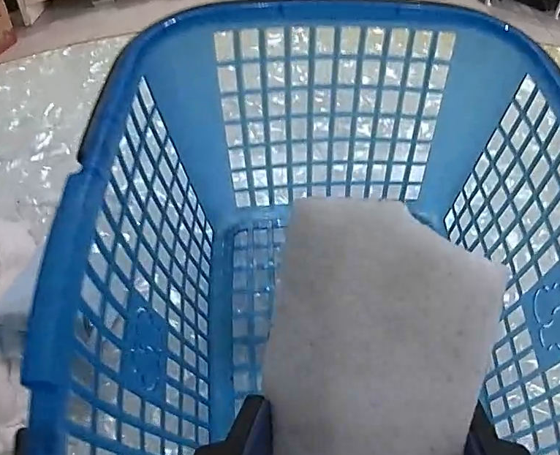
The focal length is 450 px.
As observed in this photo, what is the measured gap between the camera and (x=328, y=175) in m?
0.238

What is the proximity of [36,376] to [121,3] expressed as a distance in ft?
5.319

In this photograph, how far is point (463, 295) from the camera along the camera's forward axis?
9.0 centimetres

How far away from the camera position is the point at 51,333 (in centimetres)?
8.9

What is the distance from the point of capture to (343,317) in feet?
0.317

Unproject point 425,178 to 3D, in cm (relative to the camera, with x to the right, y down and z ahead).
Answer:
(7.6, -2.8, 23.1)

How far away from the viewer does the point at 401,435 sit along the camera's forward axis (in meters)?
0.087

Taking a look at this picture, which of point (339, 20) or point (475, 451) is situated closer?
point (475, 451)

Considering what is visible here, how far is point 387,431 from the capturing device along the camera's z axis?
0.088 m

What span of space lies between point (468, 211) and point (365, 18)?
11.3 centimetres

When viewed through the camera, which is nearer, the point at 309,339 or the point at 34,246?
the point at 309,339

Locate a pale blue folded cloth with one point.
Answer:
[9,320]

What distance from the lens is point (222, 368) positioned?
7.98 inches

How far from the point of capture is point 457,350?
87mm

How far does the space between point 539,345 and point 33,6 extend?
1858 millimetres

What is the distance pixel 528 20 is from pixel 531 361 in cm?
156.9

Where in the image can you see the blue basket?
(125, 200)

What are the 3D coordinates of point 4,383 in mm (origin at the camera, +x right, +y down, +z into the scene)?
(-148, 72, 192)

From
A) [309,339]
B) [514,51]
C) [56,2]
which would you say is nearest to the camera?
[309,339]
